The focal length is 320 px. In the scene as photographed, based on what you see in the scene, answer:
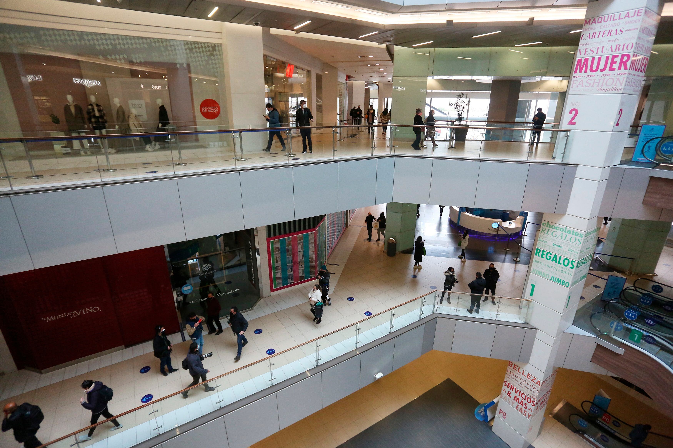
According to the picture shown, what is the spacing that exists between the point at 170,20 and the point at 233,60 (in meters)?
2.03

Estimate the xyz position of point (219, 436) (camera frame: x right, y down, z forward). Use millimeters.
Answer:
(-2437, 4423, 6742)

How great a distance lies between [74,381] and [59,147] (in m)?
5.32

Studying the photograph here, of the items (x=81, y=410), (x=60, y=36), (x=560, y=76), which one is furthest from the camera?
(x=560, y=76)

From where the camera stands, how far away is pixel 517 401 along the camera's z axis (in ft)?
34.5

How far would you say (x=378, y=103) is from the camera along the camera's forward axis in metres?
34.8

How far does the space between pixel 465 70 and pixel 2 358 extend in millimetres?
16448

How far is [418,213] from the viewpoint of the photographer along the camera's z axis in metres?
20.3

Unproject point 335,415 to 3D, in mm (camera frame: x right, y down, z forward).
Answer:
(-50, 6661, 11242)

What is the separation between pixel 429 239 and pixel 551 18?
10094 mm

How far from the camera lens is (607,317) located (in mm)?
9266

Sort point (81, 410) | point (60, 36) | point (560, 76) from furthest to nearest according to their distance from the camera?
point (560, 76) > point (60, 36) > point (81, 410)

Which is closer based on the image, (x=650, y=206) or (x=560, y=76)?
(x=650, y=206)

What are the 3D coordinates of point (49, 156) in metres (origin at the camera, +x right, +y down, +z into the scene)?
(-5.36, -1.27, 6.04)

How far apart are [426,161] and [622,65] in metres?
4.66

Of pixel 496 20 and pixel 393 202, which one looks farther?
pixel 393 202

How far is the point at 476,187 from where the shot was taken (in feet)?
30.4

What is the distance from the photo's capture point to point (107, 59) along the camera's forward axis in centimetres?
881

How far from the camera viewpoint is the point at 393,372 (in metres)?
13.1

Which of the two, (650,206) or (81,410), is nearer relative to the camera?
(81,410)

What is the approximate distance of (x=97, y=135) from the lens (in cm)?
624

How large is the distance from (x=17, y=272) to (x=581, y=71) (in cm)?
1282

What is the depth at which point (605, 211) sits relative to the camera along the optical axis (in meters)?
8.36
